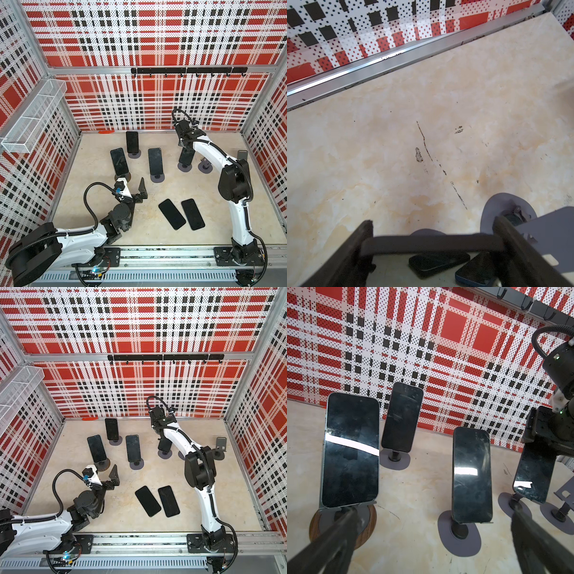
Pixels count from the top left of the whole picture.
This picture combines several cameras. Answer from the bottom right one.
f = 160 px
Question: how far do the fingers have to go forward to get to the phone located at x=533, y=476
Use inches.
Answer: About 8.6 inches along the axis.

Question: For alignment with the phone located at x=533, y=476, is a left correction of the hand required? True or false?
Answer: false

